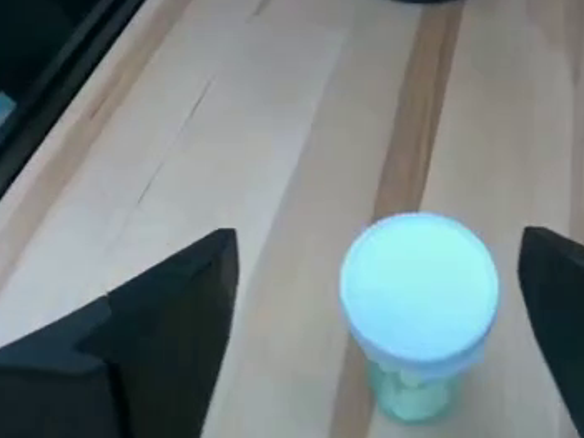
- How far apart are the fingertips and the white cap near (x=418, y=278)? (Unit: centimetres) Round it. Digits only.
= 2
